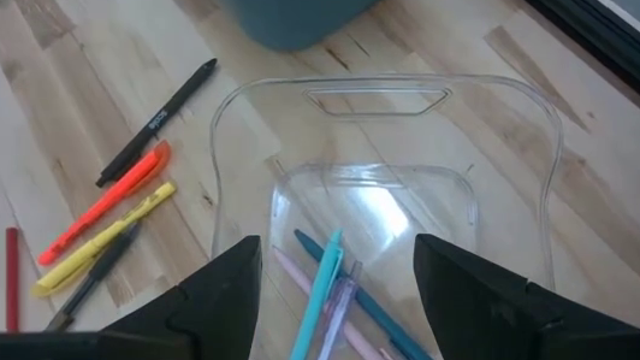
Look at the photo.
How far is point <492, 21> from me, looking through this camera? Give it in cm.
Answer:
32 centimeters
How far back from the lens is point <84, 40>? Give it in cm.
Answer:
36 centimeters
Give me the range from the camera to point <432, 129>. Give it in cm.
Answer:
30 centimeters
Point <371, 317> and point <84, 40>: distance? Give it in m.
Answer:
0.36 meters
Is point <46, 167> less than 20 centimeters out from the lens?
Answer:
no
